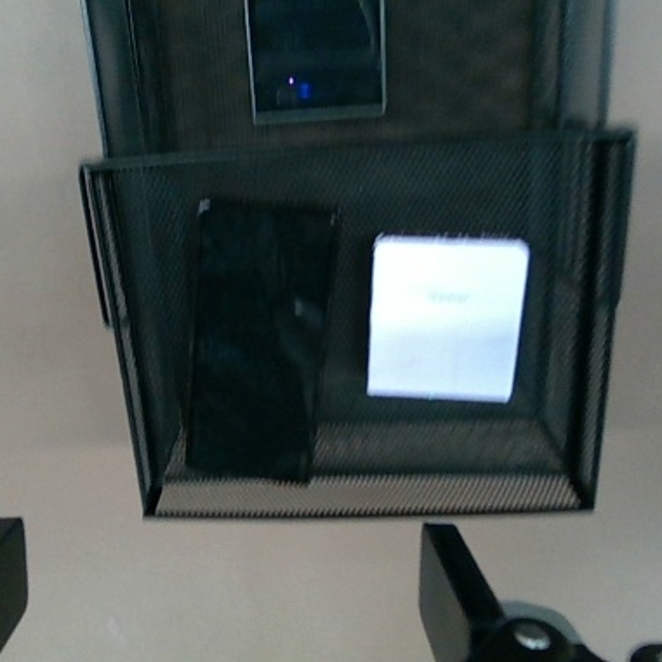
<question>gripper aperture needed for the slab? Reply in plain English.</question>
<answer>I'd estimate 6.8cm.</answer>
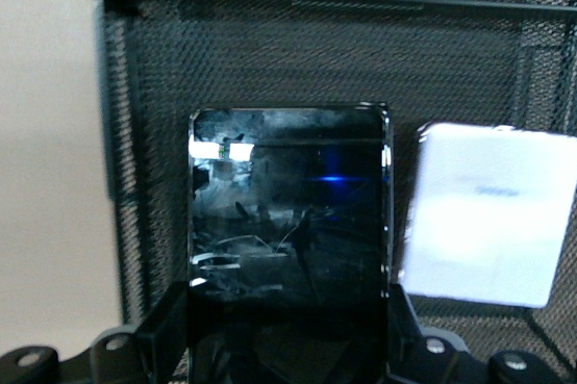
<question>gripper aperture needed for the small squarish lavender-white phone near (492, 215)? Reply in plain English.</question>
<answer>I'd estimate 7.4cm.</answer>
